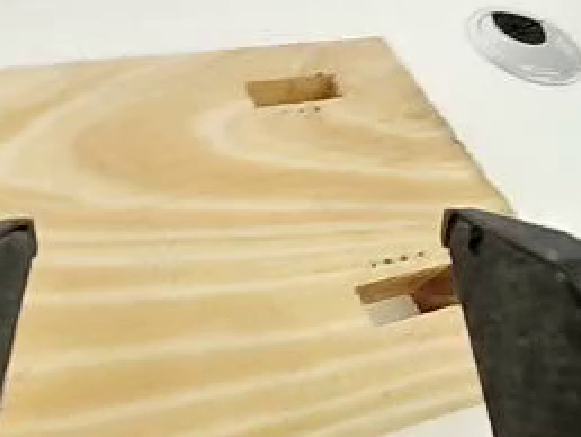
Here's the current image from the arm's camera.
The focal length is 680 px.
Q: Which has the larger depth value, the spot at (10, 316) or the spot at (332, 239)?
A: The spot at (332, 239).
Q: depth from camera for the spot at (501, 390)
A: 8.8 cm.
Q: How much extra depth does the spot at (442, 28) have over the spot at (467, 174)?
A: 6.9 cm.
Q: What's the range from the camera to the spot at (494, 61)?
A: 30.6 cm.
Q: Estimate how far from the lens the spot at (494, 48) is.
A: 31.2 cm.
